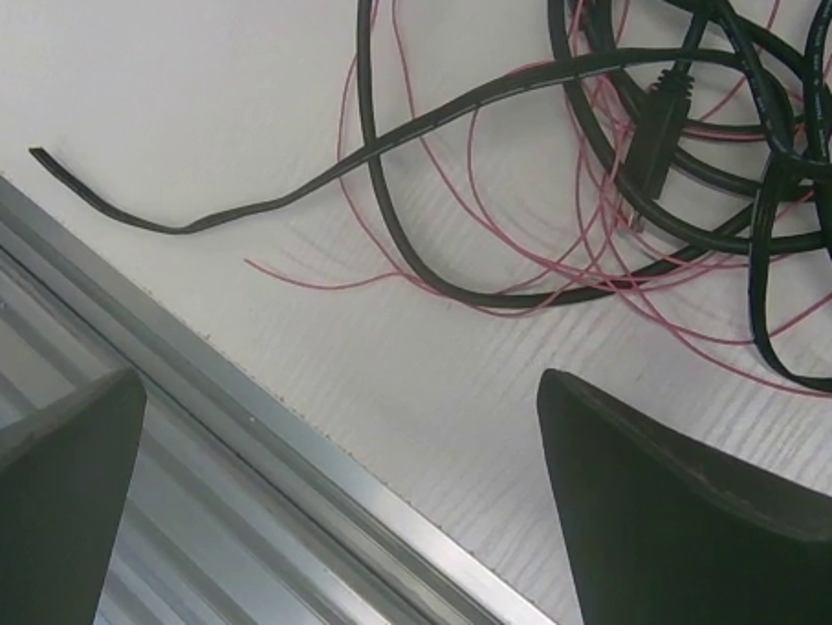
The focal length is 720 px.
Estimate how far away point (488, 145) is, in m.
0.275
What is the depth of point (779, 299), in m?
0.234
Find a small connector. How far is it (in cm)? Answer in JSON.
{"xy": [666, 109], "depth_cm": 23.1}
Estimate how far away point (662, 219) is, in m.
0.227
